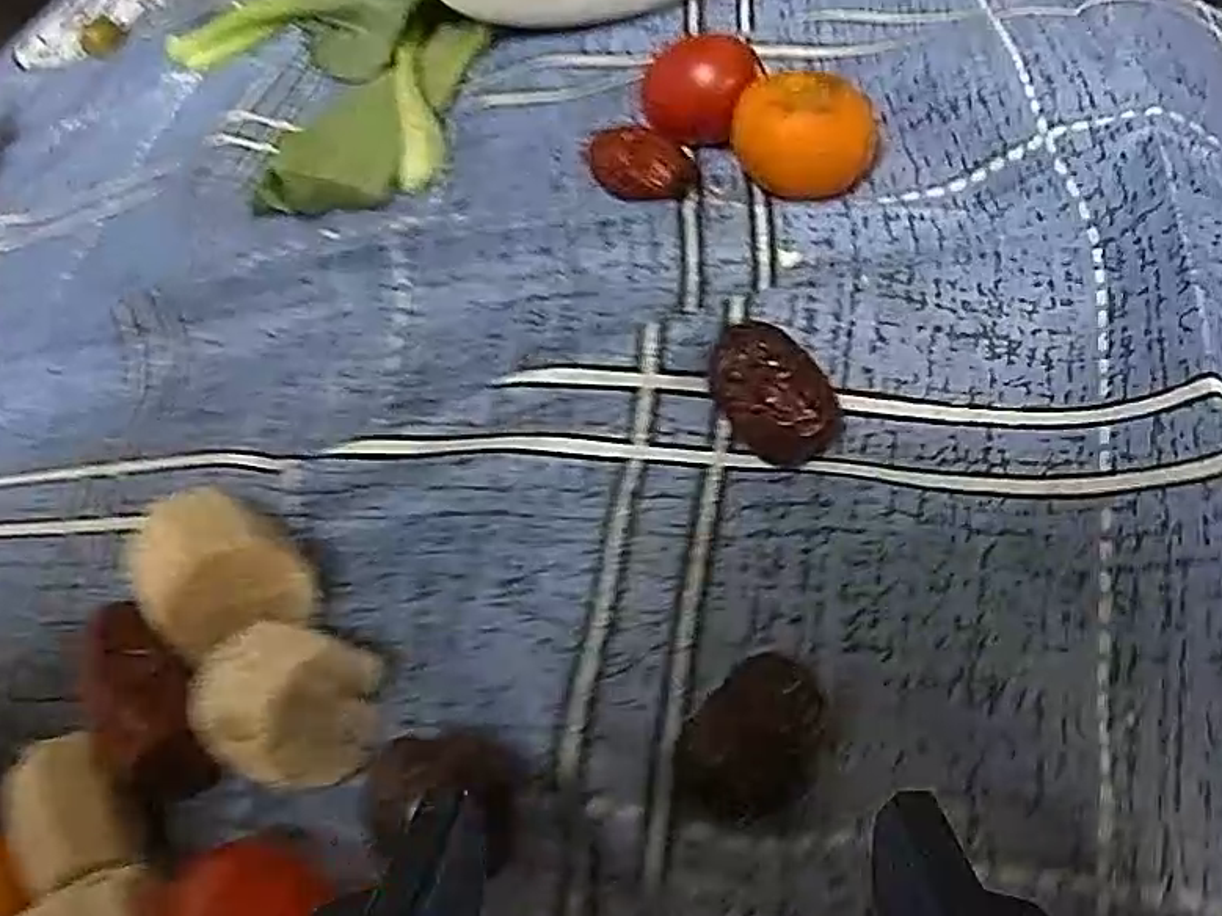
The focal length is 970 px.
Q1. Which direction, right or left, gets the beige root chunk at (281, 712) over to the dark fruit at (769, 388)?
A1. Right

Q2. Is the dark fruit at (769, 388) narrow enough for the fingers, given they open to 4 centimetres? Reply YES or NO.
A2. YES

